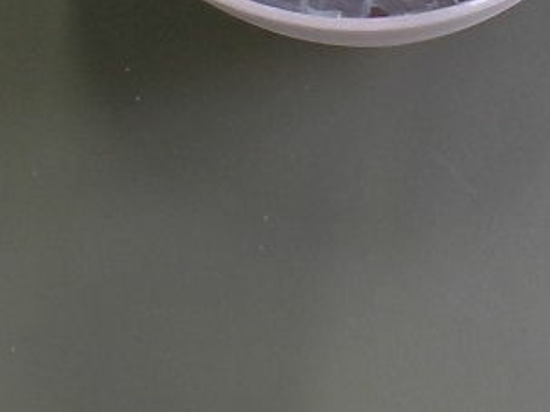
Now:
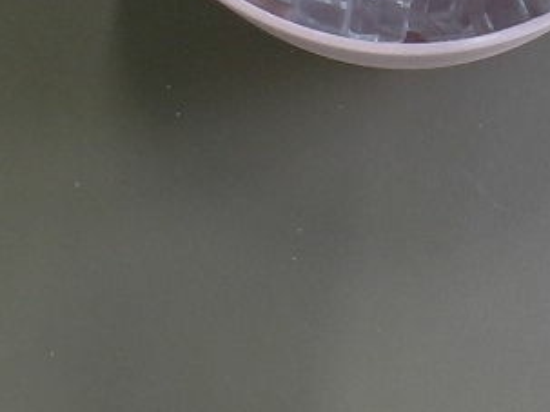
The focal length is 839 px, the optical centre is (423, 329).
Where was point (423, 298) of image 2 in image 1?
[395, 286]
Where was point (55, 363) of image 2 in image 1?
[15, 359]
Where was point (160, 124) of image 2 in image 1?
[119, 109]
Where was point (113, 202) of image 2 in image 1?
[72, 191]
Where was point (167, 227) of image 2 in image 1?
[129, 216]
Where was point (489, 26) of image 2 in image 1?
out of view
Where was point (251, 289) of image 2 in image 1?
[216, 279]
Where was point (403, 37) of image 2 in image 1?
[366, 12]
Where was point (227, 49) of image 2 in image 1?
[187, 30]
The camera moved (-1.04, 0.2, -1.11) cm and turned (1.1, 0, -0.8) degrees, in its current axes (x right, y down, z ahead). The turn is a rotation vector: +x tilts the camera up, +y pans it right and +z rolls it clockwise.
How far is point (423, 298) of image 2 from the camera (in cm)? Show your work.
In image 1: (395, 286)
Lens distortion: small
Corrected for the turn = (395, 286) rotated by (-1.1, 0, 0.8) degrees = (396, 302)
Shift in x = 396 - 423 = -27 px
Pixels from centre = 396 - 423 = -27 px
Depth = (focal length * move right - pixels from centre * move ahead) / shift = (839 * (-1.04) - (-27) * (-1.11)) / (-27) = (-872.56 - 29.97) / (-27) = -902.53 / (-27) = 33.4 cm
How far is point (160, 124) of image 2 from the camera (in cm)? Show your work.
In image 1: (119, 109)
Lens distortion: small
Corrected for the turn = (119, 109) rotated by (-1.1, 0, 0.8) degrees = (123, 122)
Shift in x = 123 - 160 = -37 px
Pixels from centre = 123 - 423 = -300 px
Depth = (focal length * move right - pixels from centre * move ahead) / shift = (839 * (-1.04) - (-300) * (-1.11)) / (-37) = (-872.56 - 333) / (-37) = -1205.56 / (-37) = 32.6 cm
